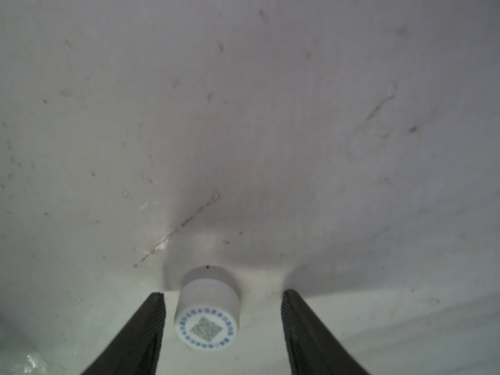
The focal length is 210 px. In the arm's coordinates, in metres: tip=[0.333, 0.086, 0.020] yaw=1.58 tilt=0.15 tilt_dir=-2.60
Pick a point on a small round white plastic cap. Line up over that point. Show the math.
Small round white plastic cap: at (207, 315)
Spot straight below the gripper: (223, 303)
Offset right in the picture: about -0.006 m
Offset up in the picture: about -0.001 m
Picture right, in the arm's axes = (cos(yaw), sin(yaw)) = (cos(1.58), sin(1.58)) = (-0.009, 1.000)
Picture up, in the arm's axes = (-sin(yaw), cos(yaw)) = (-1.000, -0.009)
Move = offset right * picture right + offset up * picture up = -0.006 * (-0.009, 1.000) + (-0.001) * (-1.000, -0.009) = (0.001, -0.006) m
New position = tip + move = (0.333, 0.086) + (0.001, -0.006) = (0.334, 0.080) m
Distance to move = sqrt(0.001^2 + (-0.006)^2) = 0.006 m
Lined up to begin with (within 0.02 m)? 0.006 < 0.02, so yes
